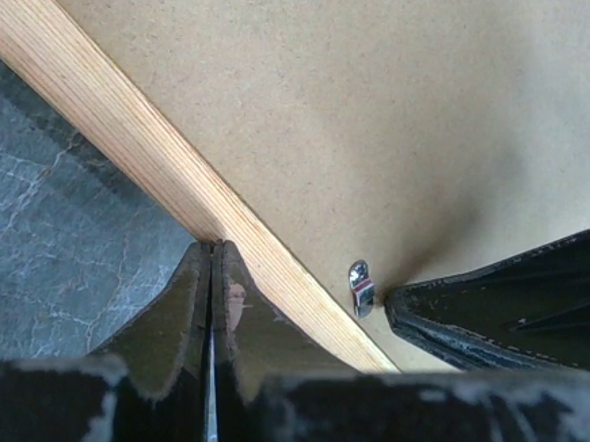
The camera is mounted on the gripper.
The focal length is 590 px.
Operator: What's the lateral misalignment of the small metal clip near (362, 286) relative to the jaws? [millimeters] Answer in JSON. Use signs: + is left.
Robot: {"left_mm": -50}
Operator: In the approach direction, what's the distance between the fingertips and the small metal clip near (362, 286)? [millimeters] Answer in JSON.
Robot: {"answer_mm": 16}
